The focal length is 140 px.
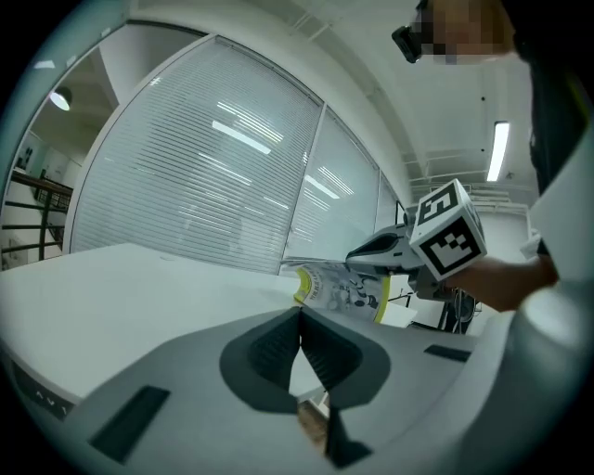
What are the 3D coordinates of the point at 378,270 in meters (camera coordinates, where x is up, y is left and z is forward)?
(-0.050, -0.120, 0.189)

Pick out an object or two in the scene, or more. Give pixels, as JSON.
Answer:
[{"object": "long strip light", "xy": [498, 147]}]

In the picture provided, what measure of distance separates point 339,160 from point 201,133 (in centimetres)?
99.4

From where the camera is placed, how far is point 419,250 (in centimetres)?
11.9

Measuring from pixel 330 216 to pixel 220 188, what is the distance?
2.445 ft

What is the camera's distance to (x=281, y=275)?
0.778m

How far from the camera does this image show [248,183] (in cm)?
66.0

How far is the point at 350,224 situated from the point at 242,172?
3.049ft

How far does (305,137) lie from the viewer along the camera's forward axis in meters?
0.856

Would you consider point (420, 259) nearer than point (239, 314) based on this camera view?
Yes

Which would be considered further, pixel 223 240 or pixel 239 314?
pixel 223 240

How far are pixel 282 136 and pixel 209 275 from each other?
845mm

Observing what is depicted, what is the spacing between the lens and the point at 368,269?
20.2cm

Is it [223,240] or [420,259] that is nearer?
[420,259]

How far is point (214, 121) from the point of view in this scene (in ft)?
1.717

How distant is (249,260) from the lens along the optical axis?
2.234 feet

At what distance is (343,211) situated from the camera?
1.109 m

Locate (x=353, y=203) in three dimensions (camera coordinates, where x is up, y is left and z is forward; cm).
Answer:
(30.0, -49.7, 118.9)
